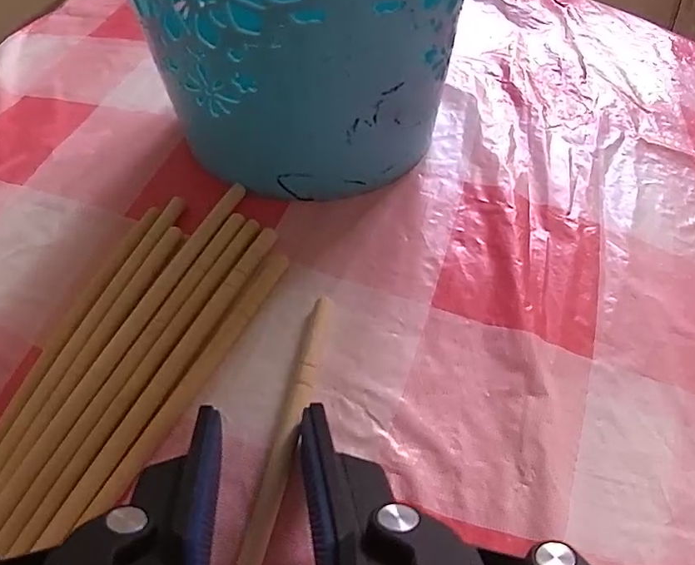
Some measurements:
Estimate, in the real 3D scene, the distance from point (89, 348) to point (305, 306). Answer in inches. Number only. 2.6
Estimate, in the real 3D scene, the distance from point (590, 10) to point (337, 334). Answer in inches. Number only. 11.2
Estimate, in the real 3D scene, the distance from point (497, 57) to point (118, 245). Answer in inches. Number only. 7.6
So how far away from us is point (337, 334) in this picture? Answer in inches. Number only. 5.7
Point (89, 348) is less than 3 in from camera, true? No
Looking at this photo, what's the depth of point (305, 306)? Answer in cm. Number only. 14.9
